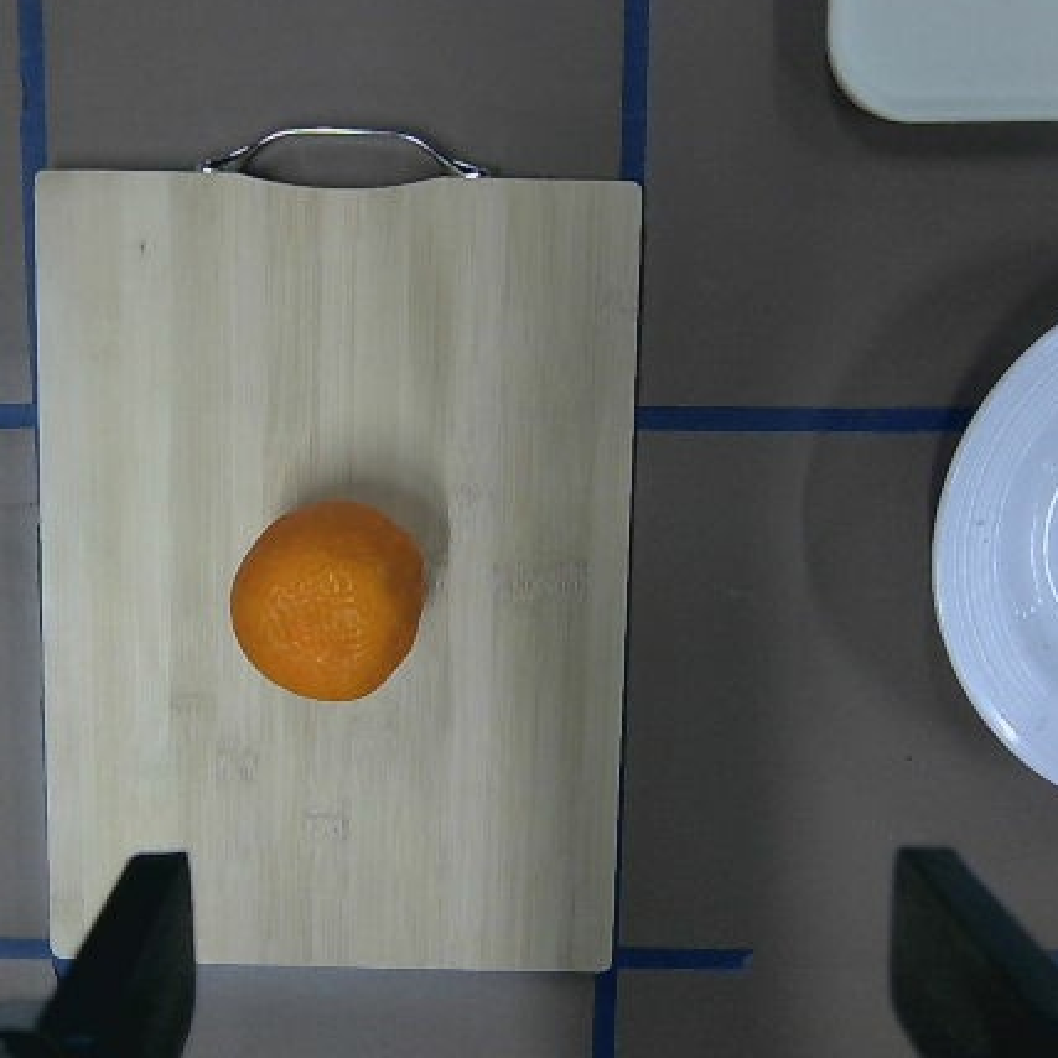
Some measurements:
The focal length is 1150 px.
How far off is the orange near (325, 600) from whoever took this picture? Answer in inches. 16.0 in.
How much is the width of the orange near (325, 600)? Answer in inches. 2.7 in.
